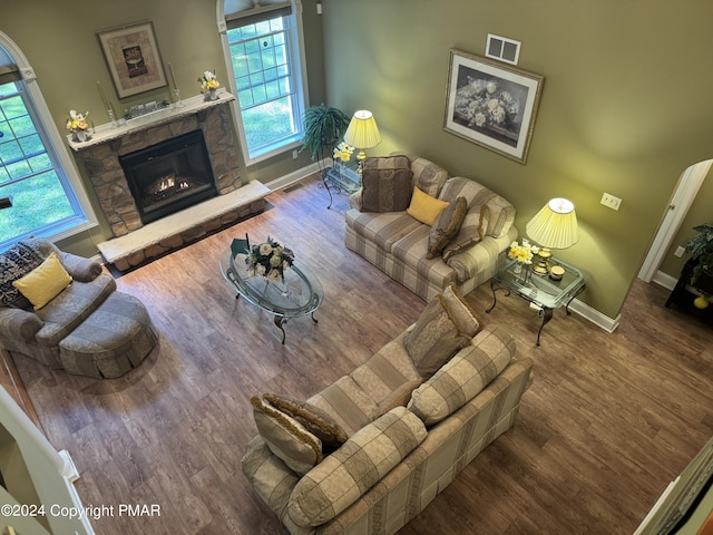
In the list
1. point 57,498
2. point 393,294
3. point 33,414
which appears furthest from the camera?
point 393,294

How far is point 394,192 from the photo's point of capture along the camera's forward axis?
5.73 metres

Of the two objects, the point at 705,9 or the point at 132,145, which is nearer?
the point at 705,9

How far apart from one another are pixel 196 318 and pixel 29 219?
2.17m

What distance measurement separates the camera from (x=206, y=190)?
6.58 m

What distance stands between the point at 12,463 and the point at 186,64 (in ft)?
15.9

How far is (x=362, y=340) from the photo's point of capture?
5066 millimetres

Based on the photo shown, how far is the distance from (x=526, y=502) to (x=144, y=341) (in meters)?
3.52

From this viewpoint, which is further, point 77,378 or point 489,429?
point 77,378

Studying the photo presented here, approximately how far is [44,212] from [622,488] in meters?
6.08

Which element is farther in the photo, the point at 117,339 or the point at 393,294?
the point at 393,294

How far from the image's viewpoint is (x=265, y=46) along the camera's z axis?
20.7 ft

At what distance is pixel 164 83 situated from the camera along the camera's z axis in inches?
222

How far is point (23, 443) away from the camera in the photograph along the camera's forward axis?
8.32ft

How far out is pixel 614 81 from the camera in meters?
4.14

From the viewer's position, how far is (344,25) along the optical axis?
20.4 feet

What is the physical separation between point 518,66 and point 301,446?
12.3 ft

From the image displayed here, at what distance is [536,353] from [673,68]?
2582 mm

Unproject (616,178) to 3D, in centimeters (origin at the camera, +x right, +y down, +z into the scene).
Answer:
(222, -76, 445)

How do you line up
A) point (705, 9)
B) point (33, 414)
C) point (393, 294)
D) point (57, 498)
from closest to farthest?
1. point (57, 498)
2. point (705, 9)
3. point (33, 414)
4. point (393, 294)

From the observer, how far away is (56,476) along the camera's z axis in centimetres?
340

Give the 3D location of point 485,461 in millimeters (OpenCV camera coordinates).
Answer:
(1006, 1520, 4070)

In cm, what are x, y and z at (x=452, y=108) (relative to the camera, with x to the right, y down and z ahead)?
(101, -167, 547)
